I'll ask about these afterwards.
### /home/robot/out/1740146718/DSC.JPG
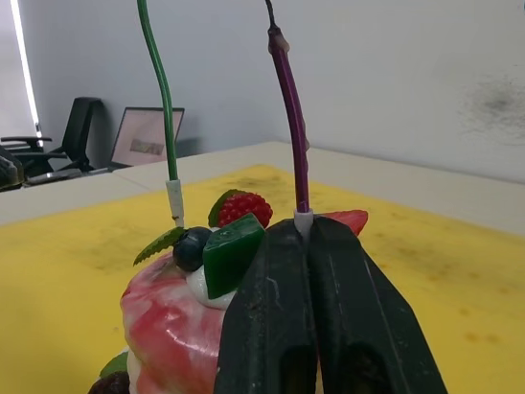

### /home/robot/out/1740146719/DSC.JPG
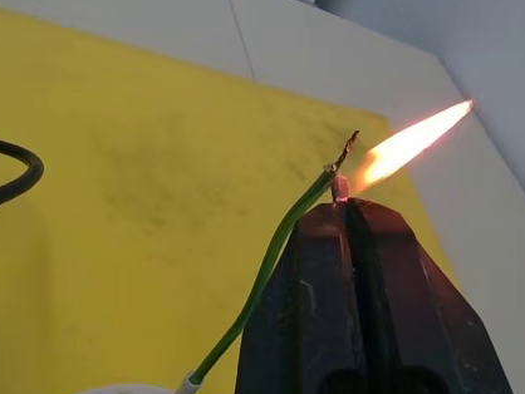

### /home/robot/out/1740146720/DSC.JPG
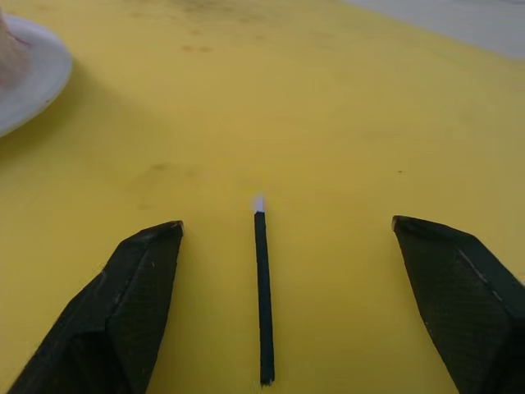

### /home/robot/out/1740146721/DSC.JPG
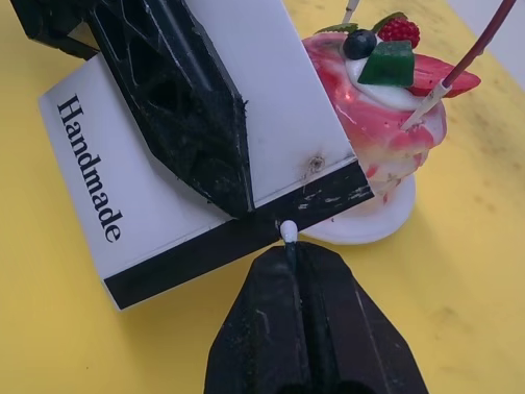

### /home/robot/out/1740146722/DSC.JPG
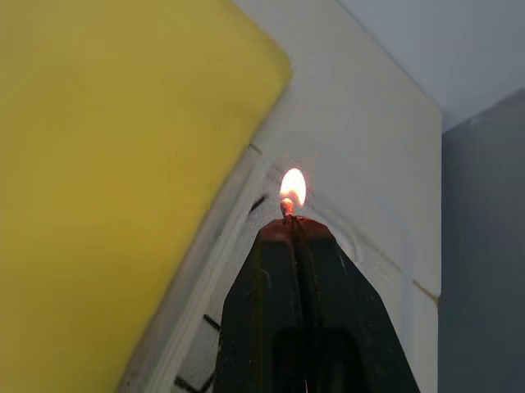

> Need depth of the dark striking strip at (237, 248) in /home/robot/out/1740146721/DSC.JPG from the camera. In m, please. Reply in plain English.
Looks like 0.110 m.
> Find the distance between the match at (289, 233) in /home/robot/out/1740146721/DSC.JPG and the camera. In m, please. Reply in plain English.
It's roughly 0.101 m from the lens.
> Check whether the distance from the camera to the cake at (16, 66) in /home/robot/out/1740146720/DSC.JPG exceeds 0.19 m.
no
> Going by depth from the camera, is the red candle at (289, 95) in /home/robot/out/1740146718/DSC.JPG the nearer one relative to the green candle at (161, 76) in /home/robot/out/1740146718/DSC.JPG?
yes
